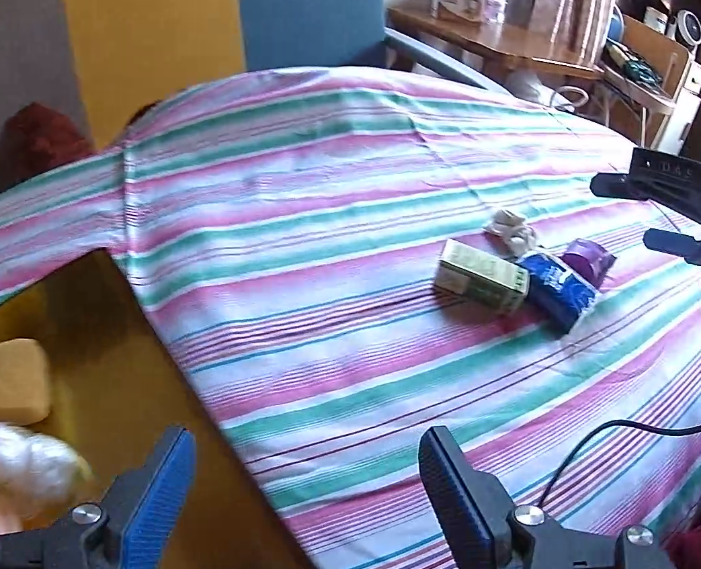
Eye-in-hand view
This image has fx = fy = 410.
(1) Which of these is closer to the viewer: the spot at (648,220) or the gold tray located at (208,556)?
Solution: The gold tray located at (208,556) is in front.
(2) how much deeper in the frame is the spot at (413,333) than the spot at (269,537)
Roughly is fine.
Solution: Approximately 11 centimetres.
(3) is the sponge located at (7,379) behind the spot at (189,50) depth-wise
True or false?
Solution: False
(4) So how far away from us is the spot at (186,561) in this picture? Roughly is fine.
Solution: Looks like 17 centimetres.
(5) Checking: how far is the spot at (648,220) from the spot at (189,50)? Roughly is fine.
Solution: Somewhere around 93 centimetres.
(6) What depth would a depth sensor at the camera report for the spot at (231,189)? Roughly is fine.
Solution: Close to 40 centimetres.
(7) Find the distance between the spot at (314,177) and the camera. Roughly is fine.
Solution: Approximately 42 centimetres.
